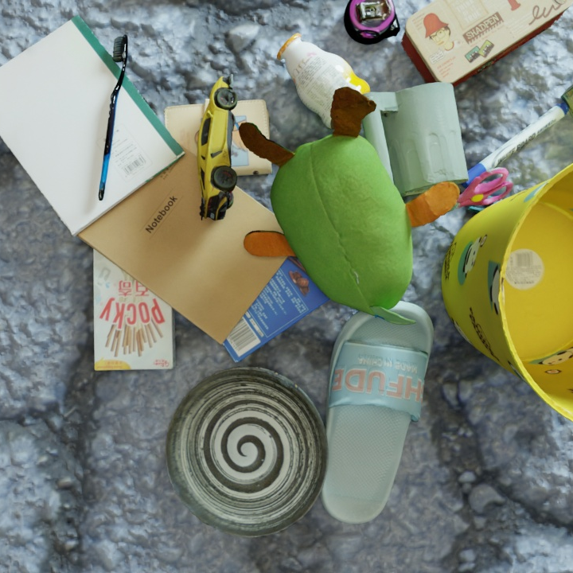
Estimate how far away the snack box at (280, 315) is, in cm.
80.0
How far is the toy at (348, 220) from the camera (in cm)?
72.0
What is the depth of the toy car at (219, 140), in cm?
75.4
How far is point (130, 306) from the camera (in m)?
0.784
